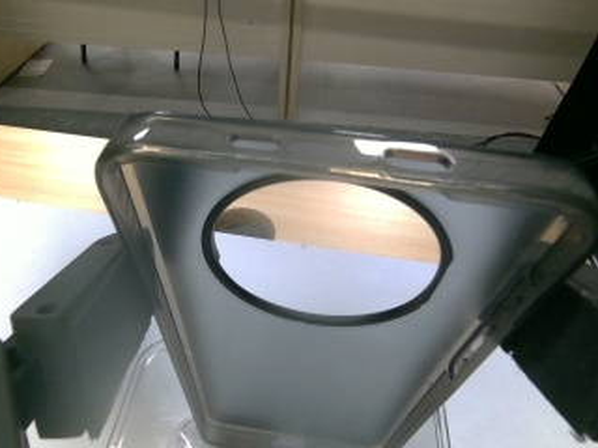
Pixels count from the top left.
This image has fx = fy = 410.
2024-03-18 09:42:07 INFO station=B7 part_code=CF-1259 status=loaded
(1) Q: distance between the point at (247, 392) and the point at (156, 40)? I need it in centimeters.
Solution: Roughly 139.1 centimetres.
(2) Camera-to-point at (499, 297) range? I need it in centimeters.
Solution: Roughly 7.2 centimetres.
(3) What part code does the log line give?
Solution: CF-1259
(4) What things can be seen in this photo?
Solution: a phone case, gripper jaws, a table, clear plastic packaging, cables
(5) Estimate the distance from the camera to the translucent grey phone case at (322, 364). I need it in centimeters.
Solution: Roughly 10.8 centimetres.
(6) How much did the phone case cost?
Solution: The photo doesn't show a price, so I can't tell what it cost.
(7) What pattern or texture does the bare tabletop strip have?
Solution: a light wood grain
